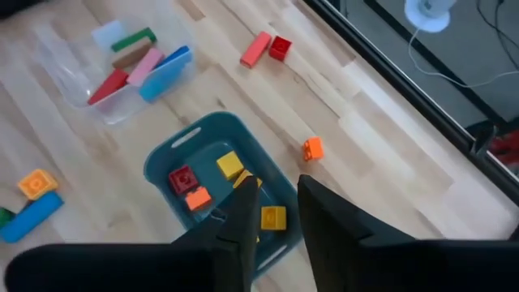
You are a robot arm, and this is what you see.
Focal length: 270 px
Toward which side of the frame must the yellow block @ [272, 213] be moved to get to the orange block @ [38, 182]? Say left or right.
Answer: left
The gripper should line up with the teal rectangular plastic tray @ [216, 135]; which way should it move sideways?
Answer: left
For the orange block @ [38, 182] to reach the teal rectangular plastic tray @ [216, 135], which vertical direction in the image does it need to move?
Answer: up
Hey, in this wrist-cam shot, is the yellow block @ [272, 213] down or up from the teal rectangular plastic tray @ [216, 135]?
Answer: down
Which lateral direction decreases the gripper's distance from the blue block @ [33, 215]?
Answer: left
